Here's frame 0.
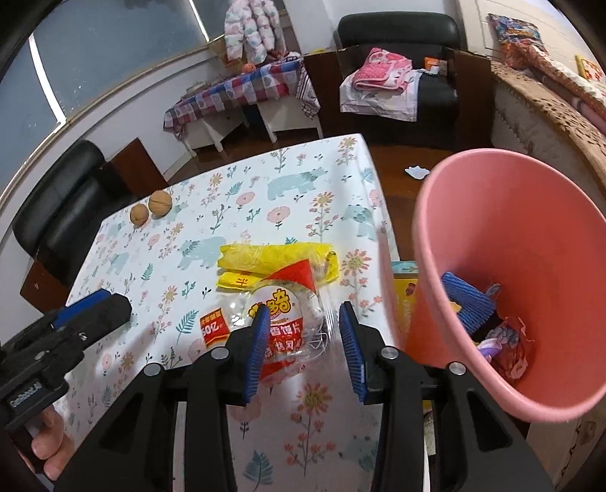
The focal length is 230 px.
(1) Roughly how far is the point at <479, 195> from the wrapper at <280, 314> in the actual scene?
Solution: 21.3 cm
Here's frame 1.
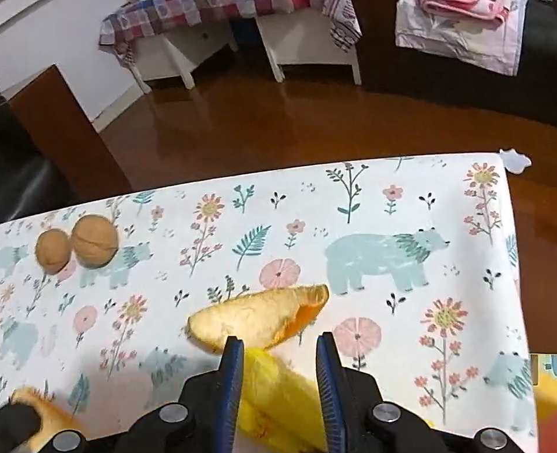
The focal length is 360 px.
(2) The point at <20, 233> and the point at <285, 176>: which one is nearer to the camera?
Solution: the point at <285, 176>
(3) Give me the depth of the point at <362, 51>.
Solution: 109.1 cm
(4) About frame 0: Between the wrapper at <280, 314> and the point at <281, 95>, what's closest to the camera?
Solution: the wrapper at <280, 314>
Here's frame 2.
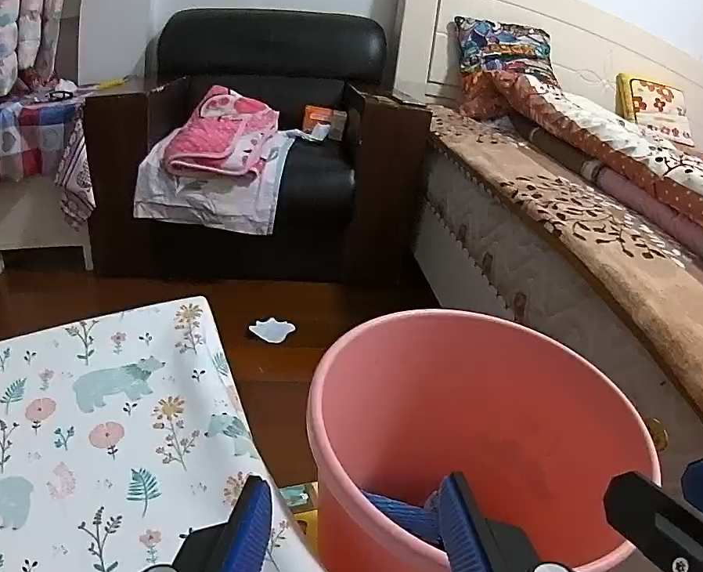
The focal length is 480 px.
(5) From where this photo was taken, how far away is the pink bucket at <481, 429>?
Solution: 39.3 cm
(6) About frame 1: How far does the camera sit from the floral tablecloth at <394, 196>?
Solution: 20.7 cm
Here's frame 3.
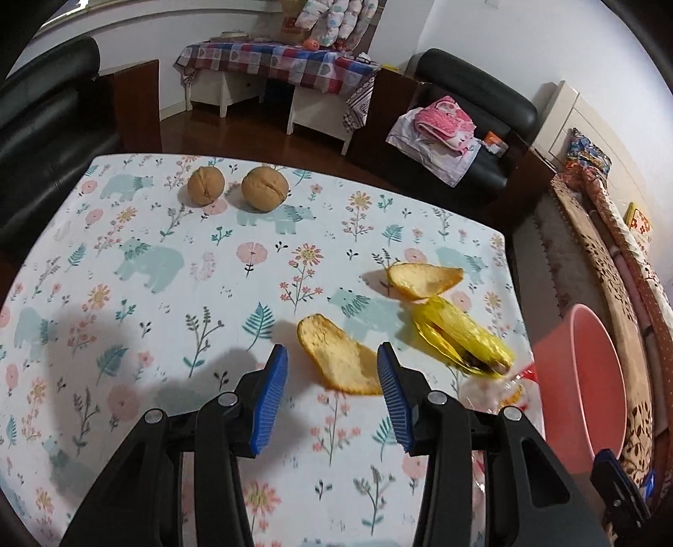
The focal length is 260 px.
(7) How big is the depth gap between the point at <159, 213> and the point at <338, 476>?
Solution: 6.5 cm
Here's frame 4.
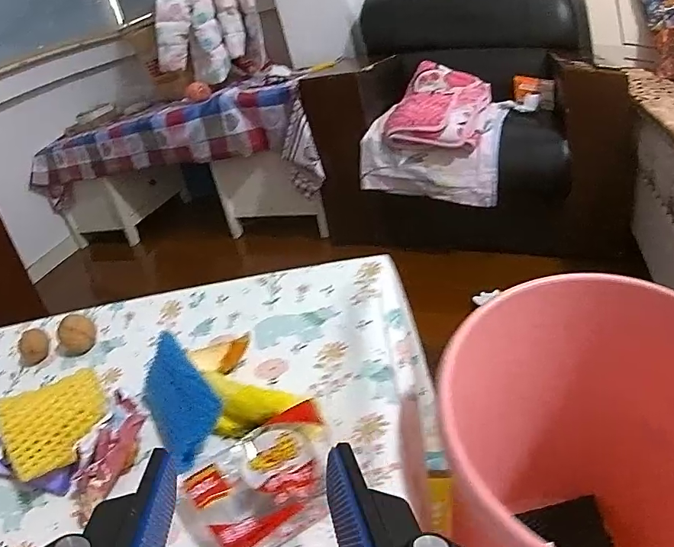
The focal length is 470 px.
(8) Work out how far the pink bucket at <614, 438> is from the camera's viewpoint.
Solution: 33.0 cm
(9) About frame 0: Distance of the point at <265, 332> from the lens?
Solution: 10.7 cm
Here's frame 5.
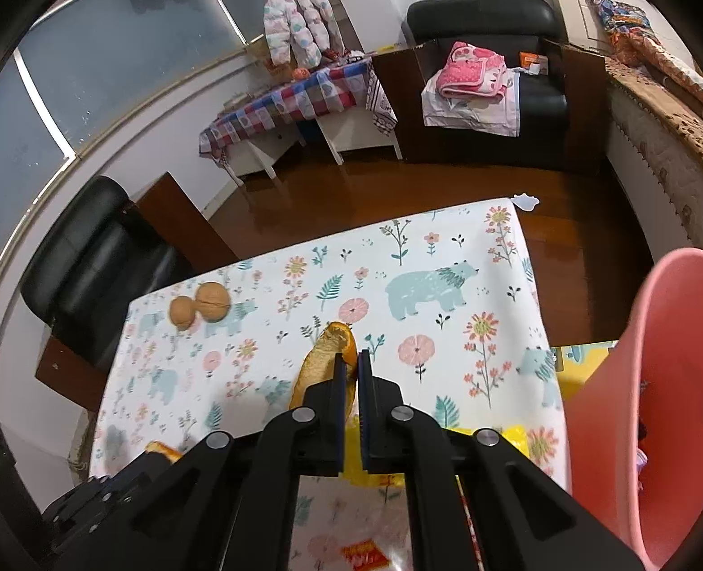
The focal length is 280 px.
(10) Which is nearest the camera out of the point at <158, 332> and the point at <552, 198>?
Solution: the point at <158, 332>
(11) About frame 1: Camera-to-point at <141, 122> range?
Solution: 163.1 cm
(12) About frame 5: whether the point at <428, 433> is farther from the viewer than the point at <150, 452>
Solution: nope
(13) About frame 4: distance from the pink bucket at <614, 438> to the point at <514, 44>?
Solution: 149.6 cm
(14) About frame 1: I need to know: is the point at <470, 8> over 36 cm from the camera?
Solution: yep
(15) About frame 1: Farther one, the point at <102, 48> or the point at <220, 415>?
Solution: the point at <102, 48>
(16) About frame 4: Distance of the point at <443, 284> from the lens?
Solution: 124.3 cm
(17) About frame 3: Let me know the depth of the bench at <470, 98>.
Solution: 106.0 cm
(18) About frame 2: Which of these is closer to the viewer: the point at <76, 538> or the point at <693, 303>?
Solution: the point at <76, 538>
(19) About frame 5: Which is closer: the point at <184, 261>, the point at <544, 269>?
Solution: the point at <544, 269>
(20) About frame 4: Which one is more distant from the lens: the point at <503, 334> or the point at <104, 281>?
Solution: the point at <104, 281>
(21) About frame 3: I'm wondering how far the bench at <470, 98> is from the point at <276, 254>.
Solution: 160.6 cm
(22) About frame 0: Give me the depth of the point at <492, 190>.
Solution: 17.3 cm
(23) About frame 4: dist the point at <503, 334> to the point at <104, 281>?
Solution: 171.4 cm
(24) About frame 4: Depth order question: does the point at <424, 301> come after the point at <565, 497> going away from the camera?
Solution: yep
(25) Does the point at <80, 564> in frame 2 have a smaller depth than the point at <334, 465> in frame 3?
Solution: nope
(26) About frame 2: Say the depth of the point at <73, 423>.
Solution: 26.3 cm
